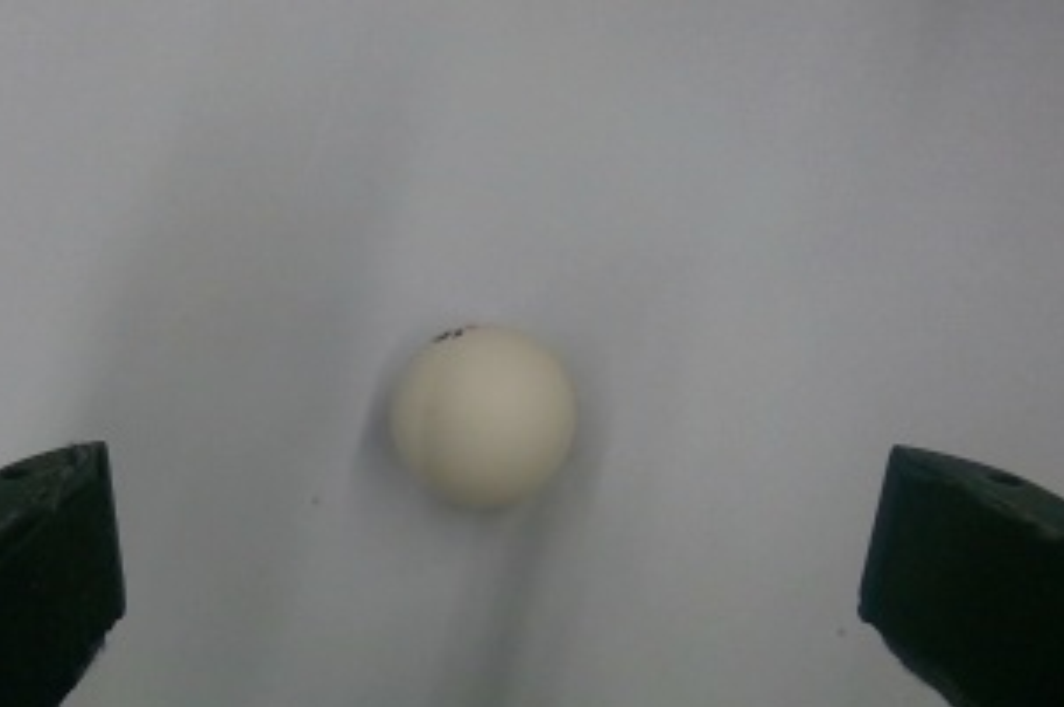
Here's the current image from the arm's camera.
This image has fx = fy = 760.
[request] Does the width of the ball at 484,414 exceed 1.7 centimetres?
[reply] Yes.
